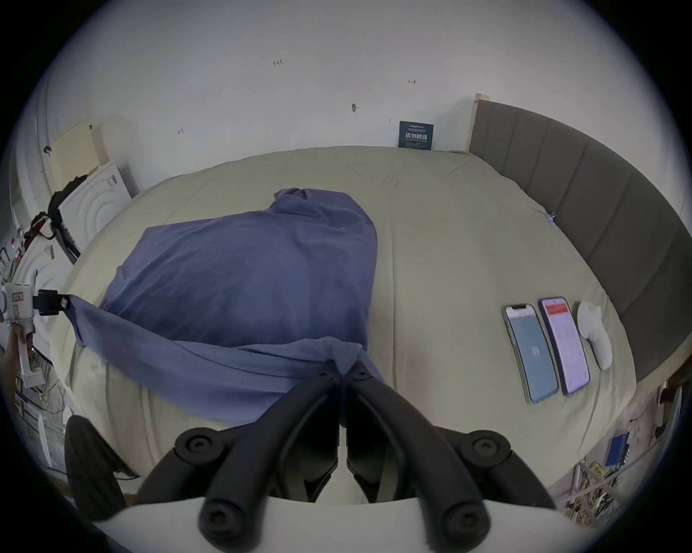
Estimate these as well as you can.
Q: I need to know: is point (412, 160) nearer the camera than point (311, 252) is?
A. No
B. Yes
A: A. No
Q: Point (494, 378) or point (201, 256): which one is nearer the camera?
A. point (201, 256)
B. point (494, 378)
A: B. point (494, 378)
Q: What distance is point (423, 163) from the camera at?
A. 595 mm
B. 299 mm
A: A. 595 mm
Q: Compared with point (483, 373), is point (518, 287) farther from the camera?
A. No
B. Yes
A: B. Yes
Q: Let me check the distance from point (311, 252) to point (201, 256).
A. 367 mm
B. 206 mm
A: B. 206 mm
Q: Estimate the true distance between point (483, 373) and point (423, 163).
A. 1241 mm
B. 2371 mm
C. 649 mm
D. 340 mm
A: C. 649 mm
